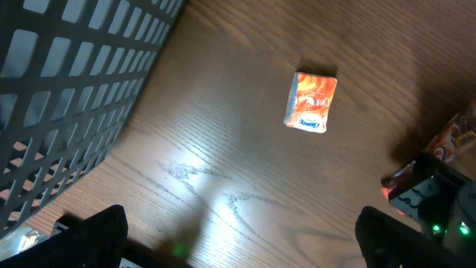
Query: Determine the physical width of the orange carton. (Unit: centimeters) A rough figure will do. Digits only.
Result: 6
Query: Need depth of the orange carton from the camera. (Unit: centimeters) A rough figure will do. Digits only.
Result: 32
